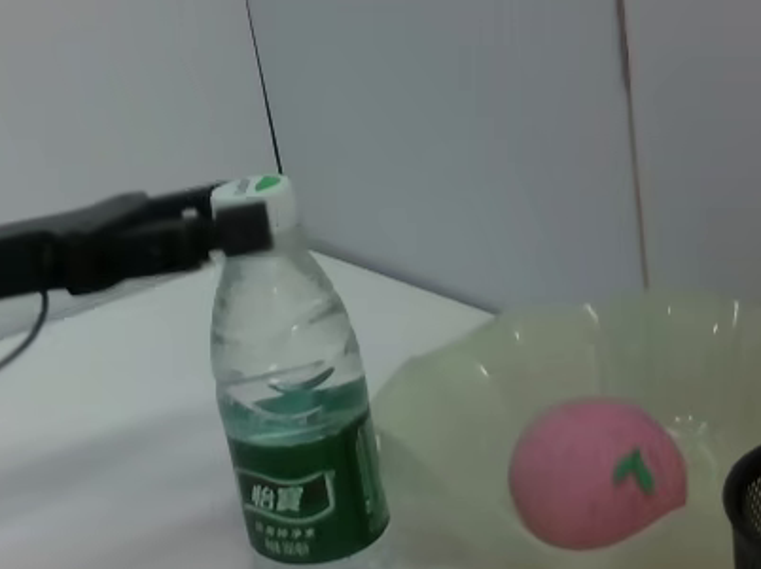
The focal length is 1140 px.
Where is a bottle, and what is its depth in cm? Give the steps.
Location: (300, 428)
Edges: (219, 412), (366, 382)
Size in pixels = sqrt((366 - 219)**2 + (412 - 382)**2) = 150 px
Physical size ~ 5.8 cm
Distance = focal length * physical size / size in pixels = 1140 * 5.8 / 150 = 44.1 cm
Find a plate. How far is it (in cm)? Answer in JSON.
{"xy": [462, 392], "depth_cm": 54.2}
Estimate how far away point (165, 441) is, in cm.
64.5
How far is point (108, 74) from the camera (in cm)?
86.2
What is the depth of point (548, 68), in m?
0.61
